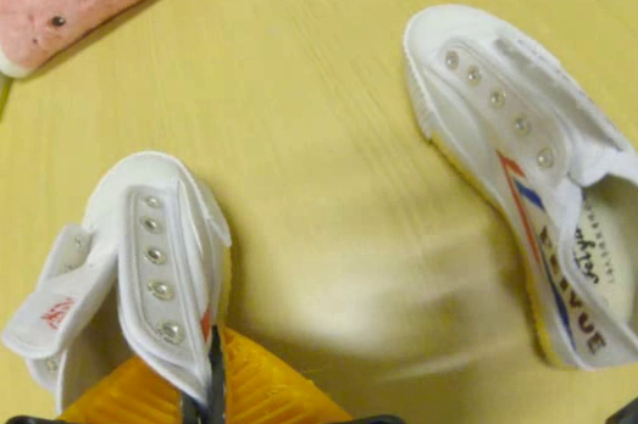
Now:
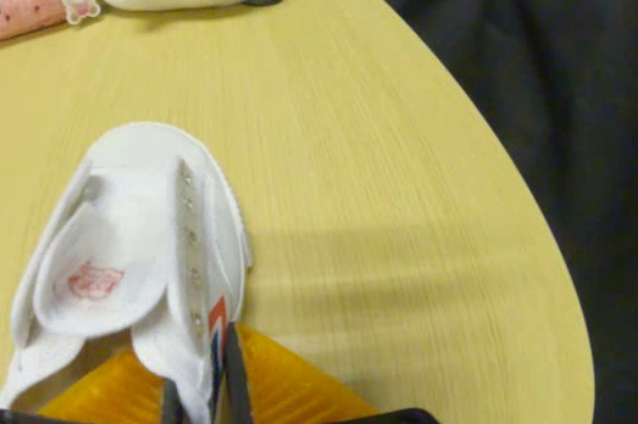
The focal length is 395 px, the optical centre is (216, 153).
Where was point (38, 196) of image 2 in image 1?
[366, 103]
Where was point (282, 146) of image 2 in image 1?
[510, 10]
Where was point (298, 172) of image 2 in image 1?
[535, 26]
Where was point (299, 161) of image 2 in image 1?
[529, 18]
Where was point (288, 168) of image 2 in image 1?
[527, 25]
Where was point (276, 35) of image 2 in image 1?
out of view
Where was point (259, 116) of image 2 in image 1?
out of view
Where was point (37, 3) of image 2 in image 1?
out of view
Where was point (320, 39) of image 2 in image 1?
out of view
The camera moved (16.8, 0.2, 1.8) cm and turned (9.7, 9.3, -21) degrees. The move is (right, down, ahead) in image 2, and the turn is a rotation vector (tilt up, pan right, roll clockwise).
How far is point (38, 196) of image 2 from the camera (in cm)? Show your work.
In image 1: (366, 103)
Lens distortion: too large to triangulate
Depth ≈ 23.0 cm
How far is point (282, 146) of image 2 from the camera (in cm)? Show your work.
In image 1: (510, 10)
Lens distortion: too large to triangulate
Depth ≈ 24.8 cm
